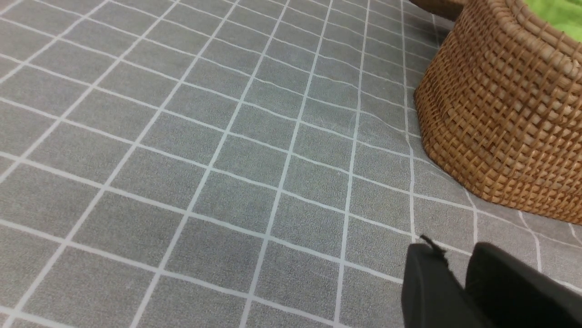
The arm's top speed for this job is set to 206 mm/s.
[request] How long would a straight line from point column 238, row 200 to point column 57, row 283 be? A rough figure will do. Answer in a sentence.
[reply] The 3D distance between point column 238, row 200 and point column 57, row 283 comes to 11 cm.
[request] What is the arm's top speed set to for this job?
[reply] 206 mm/s
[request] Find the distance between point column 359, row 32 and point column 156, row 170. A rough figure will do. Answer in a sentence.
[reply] A straight line from point column 359, row 32 to point column 156, row 170 would be 35 cm long.
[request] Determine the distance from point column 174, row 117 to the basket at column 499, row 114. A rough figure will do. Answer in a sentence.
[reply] Measured in 3D, the distance from point column 174, row 117 to the basket at column 499, row 114 is 24 cm.
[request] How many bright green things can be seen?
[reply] Just one
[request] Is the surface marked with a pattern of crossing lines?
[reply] Yes, pale lines cross it in a grid.
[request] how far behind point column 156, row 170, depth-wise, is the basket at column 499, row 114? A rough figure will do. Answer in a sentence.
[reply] The distance from the camera to the basket at column 499, row 114 exceeds that to point column 156, row 170 by 4 cm.
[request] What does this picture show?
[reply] A grey surface with a grid of pale lines, a woven brown basket with something bright green in it at the upper right, and dark gripper fingers at the lower right.
